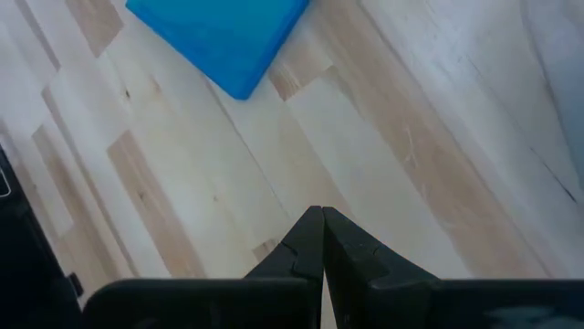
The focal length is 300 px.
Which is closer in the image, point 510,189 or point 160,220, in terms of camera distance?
point 510,189

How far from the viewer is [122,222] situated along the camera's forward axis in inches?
11.25

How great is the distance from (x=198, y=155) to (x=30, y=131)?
0.225m

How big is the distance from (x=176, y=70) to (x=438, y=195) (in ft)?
0.726

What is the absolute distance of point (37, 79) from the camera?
31.1 cm

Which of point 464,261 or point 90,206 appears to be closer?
point 464,261

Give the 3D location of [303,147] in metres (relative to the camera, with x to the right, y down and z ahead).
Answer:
(0.007, -0.014, 0.214)

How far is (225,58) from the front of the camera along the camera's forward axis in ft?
0.738

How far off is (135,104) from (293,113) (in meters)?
0.153

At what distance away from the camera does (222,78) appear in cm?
22.6

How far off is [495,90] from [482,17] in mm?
43

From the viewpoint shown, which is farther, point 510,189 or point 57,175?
point 57,175

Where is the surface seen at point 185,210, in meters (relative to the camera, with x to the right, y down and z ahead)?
(-0.093, 0.037, 0.257)

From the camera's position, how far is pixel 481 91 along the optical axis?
173 mm

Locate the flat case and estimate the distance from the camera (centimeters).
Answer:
[219,34], 22.7 centimeters

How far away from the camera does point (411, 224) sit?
19.3 cm

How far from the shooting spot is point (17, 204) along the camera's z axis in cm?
33.5

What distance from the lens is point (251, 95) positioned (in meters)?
0.225
